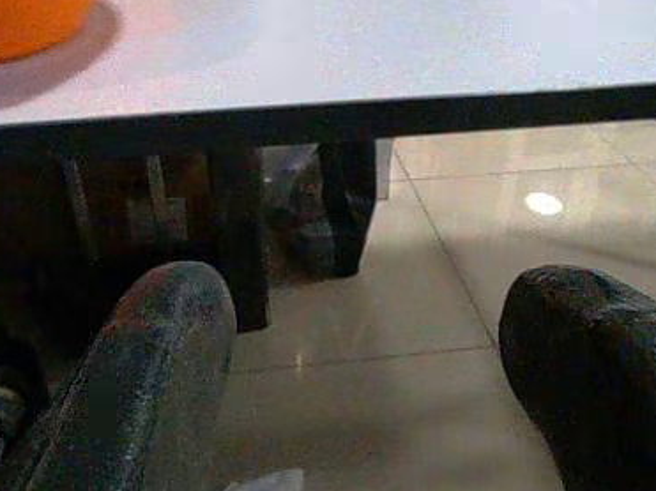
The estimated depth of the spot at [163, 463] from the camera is 0.066 m.
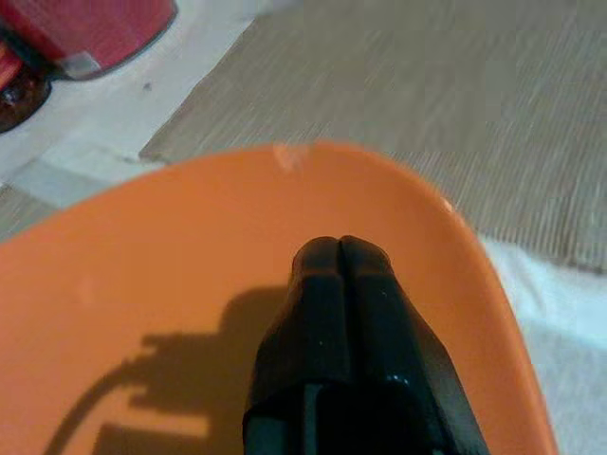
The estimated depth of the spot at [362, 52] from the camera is 0.181 m.
